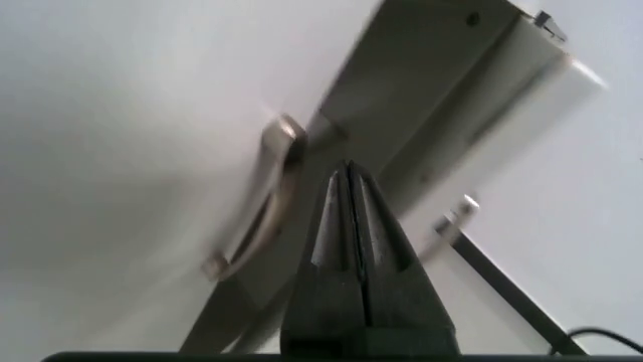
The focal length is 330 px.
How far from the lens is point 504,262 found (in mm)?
926
